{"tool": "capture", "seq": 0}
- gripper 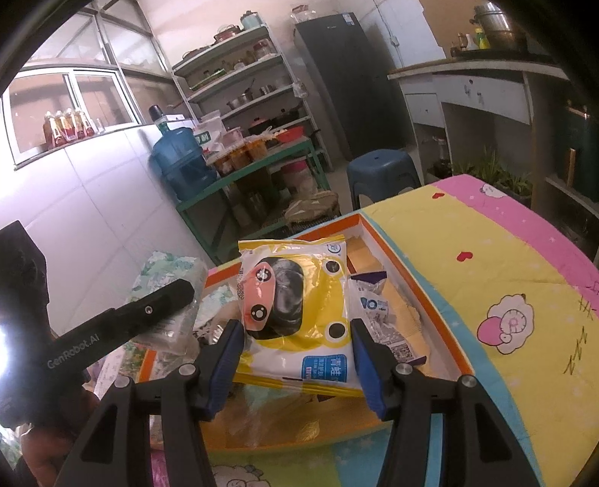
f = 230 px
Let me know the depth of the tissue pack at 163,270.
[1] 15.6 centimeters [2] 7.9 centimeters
1

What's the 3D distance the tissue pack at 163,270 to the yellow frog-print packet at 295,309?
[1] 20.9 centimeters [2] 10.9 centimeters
2

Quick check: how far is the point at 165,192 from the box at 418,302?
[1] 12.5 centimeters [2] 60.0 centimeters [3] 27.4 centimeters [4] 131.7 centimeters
4

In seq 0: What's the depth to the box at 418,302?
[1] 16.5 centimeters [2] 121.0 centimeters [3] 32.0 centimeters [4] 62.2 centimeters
1

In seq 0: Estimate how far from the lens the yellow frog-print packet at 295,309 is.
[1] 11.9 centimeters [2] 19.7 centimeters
1

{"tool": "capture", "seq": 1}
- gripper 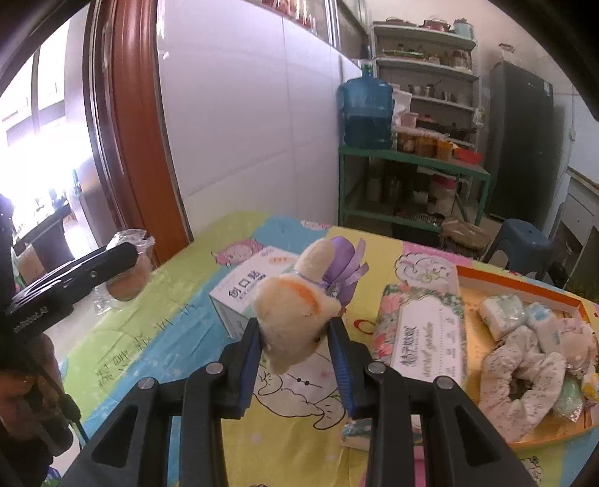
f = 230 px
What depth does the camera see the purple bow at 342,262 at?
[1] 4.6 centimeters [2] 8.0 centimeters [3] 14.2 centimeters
3

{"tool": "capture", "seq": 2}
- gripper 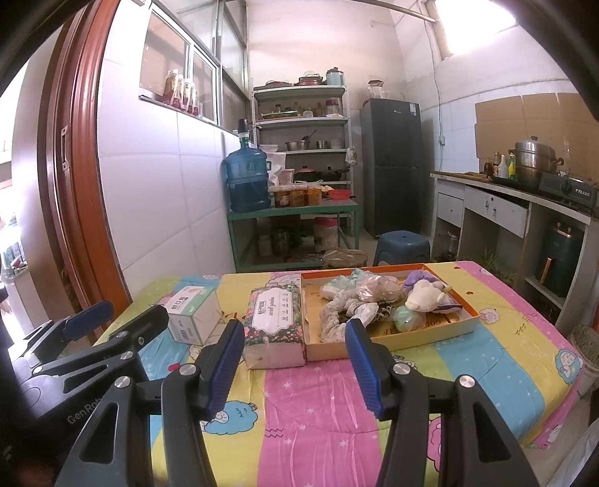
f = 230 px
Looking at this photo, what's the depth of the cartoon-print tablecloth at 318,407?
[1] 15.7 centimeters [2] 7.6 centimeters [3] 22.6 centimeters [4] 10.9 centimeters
3

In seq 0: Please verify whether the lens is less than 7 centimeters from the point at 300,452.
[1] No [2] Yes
1

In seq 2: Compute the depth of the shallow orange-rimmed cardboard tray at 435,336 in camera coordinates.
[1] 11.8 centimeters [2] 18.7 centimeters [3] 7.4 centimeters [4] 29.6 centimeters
4

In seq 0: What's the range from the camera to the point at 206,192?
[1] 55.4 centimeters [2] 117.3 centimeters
2

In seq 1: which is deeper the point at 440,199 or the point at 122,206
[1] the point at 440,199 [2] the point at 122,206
1

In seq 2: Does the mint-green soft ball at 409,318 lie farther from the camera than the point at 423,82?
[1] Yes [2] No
2

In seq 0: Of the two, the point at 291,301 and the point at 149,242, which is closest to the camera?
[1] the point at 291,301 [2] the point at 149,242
1

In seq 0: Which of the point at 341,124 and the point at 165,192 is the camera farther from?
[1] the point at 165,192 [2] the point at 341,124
2

